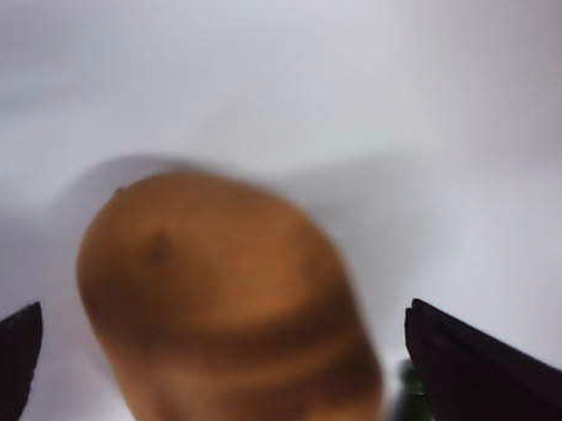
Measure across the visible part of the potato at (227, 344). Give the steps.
Physical size ≈ 6.2 cm
Edge pixels: (116, 384), (356, 298)
Apparent size = √((356 - 116)² + (384 - 298)²) = 255 px
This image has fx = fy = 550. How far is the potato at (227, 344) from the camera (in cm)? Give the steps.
Distance = focal length · physical size / apparent size = 550 · 6.2 / 255 = 13.4 cm
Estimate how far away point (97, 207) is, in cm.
18.0
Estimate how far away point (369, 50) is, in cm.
21.1
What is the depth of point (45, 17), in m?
0.18
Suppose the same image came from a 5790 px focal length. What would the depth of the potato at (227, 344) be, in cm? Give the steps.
Distance = focal length · physical size / apparent size = 5790 · 6.2 / 255 = 140.8 cm
